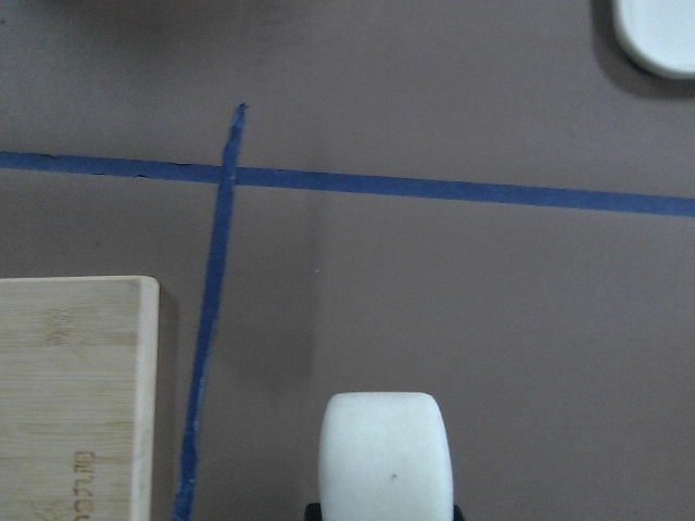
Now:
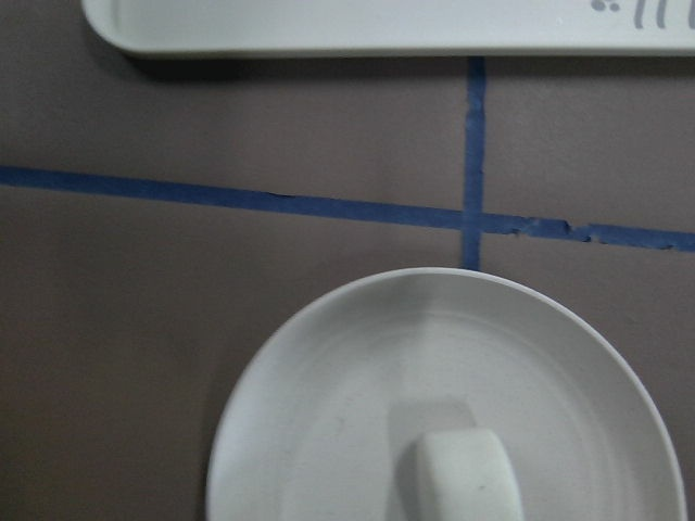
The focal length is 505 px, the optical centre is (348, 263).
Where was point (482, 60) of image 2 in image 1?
out of view
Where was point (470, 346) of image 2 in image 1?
out of view
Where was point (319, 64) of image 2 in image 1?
out of view
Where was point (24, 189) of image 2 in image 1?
[551, 214]
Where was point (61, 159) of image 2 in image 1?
[583, 183]
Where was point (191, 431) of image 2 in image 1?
out of view
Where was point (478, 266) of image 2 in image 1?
out of view
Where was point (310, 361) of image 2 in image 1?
out of view
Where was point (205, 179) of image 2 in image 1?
out of view
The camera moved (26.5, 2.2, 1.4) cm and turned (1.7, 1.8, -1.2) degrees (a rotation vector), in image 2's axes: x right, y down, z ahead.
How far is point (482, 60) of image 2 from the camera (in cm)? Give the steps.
Match in image 1: out of view, so can't triangulate
Depth ~ 26.6 cm
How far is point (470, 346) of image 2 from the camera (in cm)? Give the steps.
Match in image 1: out of view, so can't triangulate
Depth ~ 24.0 cm
